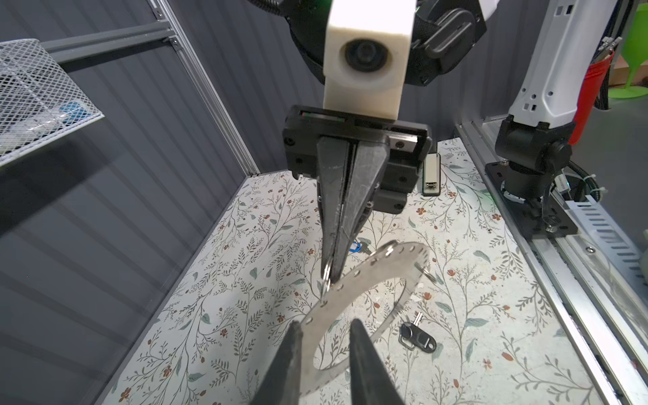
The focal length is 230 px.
1. The spot at pixel (418, 81) or the spot at pixel (343, 345), farther from camera?
The spot at pixel (343, 345)
2. Please compare the spot at pixel (275, 102) and the spot at pixel (180, 266) and say which is nearer to the camera.
The spot at pixel (180, 266)
3. Distance from camera: which is greater, the spot at pixel (185, 66) or the spot at pixel (573, 40)?
The spot at pixel (185, 66)
4. Where along the depth axis is the spot at pixel (279, 195), counting from the camera? No need to be exact.
69 centimetres
5. Between the spot at pixel (418, 81) and the spot at pixel (279, 195), what's the distance? No need to be exact.
54 centimetres
6. Tell me how far it is between the spot at pixel (343, 345) and the spot at pixel (180, 266). No need to be exact.
49 centimetres
